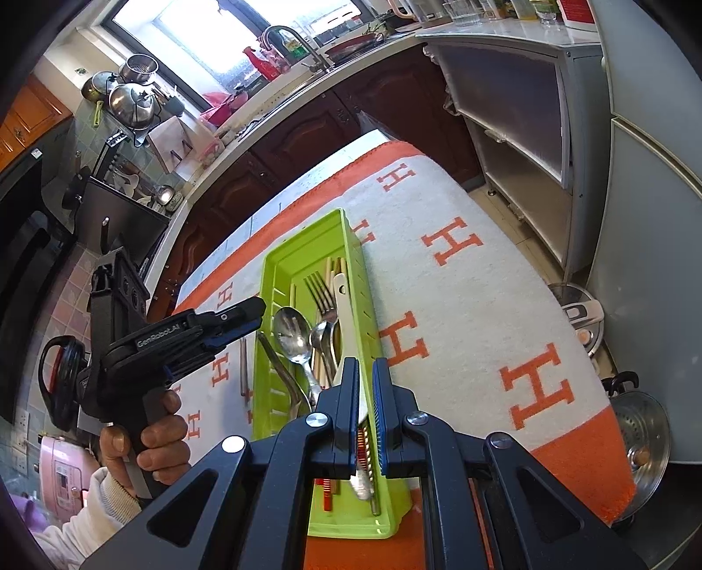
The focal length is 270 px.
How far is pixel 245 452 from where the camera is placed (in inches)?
2.53

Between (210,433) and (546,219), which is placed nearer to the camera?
(210,433)

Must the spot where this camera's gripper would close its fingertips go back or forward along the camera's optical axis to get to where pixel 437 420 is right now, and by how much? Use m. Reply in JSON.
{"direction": "back", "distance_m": 0.050}

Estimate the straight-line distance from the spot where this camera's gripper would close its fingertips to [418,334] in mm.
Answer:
97

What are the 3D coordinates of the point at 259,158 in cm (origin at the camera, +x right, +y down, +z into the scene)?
(-38.0, -52.6, 83.9)

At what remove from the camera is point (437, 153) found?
927mm

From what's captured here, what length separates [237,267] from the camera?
46.2 centimetres

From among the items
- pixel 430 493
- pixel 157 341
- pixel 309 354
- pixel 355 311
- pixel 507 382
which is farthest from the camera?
pixel 309 354

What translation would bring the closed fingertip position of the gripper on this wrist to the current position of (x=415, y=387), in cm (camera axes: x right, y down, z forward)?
(3.9, 2.9, 6.6)

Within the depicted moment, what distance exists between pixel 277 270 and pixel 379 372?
0.251m

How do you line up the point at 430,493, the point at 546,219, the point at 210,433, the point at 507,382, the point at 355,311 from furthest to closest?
the point at 546,219 → the point at 210,433 → the point at 355,311 → the point at 507,382 → the point at 430,493

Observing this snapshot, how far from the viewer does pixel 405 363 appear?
20.9 cm

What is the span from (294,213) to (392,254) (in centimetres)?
24.2

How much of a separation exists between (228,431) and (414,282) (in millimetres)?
286

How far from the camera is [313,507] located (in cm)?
18.1

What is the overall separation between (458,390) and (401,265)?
131 mm

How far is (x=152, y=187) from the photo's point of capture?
910 mm

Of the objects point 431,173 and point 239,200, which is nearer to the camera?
point 431,173

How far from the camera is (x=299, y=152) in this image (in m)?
0.858

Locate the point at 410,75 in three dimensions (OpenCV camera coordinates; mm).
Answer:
(162, -776, 671)

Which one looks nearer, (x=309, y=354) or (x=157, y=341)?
(x=157, y=341)

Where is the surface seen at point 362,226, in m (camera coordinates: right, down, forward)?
(-0.001, -0.091, 0.319)

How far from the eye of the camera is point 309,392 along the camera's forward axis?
0.232 m

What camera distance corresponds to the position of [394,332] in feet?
0.747

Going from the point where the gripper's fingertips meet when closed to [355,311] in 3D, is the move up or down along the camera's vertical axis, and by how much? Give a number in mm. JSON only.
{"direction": "up", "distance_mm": 29}

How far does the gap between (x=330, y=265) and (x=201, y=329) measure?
17.2 centimetres

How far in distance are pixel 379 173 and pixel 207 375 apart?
404 mm
